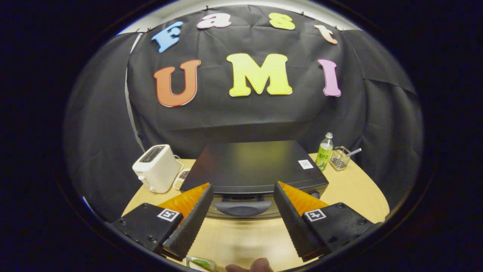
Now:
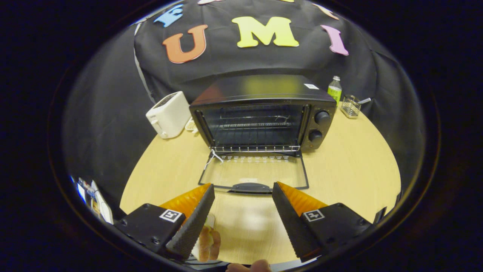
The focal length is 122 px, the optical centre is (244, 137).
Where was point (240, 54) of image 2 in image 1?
[231, 104]
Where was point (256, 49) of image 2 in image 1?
[248, 99]
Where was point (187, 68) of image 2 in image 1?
[175, 114]
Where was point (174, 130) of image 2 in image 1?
[162, 187]
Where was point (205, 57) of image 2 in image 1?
[195, 104]
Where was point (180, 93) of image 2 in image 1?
[167, 147]
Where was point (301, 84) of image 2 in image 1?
[294, 159]
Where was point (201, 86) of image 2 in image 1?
[189, 138]
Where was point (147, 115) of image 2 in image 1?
[134, 168]
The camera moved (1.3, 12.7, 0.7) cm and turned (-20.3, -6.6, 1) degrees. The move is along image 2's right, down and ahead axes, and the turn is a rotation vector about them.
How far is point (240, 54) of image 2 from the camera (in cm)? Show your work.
In image 1: (231, 104)
Lens distortion: too large to triangulate
Depth by eye ≈ 51.0 cm
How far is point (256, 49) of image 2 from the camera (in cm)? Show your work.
In image 1: (248, 99)
Lens distortion: too large to triangulate
Depth by eye ≈ 48.5 cm
